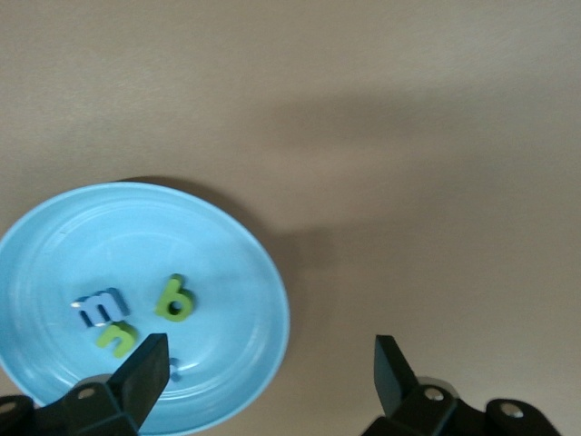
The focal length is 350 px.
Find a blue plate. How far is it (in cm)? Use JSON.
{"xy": [122, 235], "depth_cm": 24.2}
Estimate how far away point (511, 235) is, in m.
0.27
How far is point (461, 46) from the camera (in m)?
0.23
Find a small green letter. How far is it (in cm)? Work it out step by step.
Pixel: (174, 306)
Endpoints: (163, 292), (192, 307)
Apparent size = sqrt((192 - 163)**2 + (307 - 292)**2) = 33 px
Actual size ~ 2.3 cm
Depth = focal length * actual size / apparent size = 350 * 2.3 / 33 = 24.4 cm
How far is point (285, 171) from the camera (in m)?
0.24
